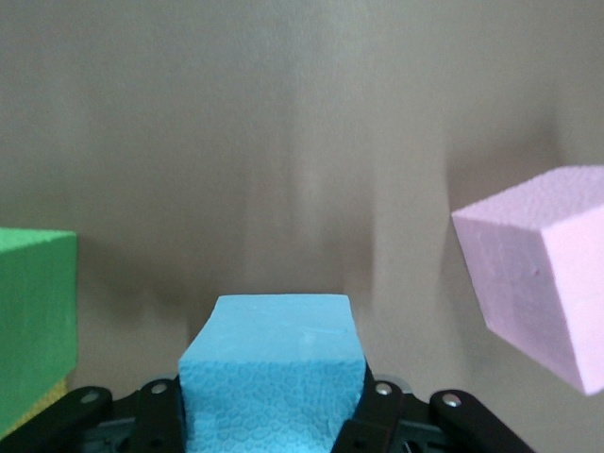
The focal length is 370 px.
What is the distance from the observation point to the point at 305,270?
17.0 centimetres

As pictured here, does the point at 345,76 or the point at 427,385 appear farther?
the point at 427,385

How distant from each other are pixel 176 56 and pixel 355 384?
5.72 inches

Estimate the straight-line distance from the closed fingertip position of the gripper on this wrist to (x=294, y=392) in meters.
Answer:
0.053

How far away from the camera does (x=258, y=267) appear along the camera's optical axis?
16.7 centimetres

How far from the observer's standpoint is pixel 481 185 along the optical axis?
0.570ft

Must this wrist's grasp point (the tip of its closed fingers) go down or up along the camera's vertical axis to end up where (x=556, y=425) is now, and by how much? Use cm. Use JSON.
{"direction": "down", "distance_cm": 4.2}

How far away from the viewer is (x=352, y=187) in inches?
6.58

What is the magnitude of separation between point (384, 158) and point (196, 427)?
0.130 metres

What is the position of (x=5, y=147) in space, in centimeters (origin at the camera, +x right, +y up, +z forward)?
(-12.4, 3.4, 15.0)

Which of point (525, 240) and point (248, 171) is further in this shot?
point (248, 171)

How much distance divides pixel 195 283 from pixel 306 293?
2.00 inches

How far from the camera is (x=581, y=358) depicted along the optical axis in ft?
0.406

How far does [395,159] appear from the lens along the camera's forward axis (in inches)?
6.60

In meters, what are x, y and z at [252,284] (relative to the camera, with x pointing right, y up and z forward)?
(-0.024, -0.025, 0.168)

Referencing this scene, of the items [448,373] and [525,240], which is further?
[448,373]

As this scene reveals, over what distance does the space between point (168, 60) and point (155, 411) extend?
133mm

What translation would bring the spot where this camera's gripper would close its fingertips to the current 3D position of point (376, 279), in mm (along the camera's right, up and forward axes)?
(44, 39, 10)

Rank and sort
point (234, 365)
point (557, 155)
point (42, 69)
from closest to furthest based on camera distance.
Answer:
point (234, 365)
point (42, 69)
point (557, 155)

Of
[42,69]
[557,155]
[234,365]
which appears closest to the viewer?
[234,365]

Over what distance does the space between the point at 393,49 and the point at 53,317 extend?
0.595ft

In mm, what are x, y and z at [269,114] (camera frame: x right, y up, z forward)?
(-16, 51, 160)

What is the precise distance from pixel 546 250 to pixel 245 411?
0.359 ft

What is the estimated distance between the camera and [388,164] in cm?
16.8

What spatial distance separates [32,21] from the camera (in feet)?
0.478

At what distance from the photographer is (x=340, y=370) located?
0.369 ft

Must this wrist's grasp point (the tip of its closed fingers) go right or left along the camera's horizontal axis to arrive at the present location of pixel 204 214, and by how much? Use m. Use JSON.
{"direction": "left", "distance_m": 0.034}
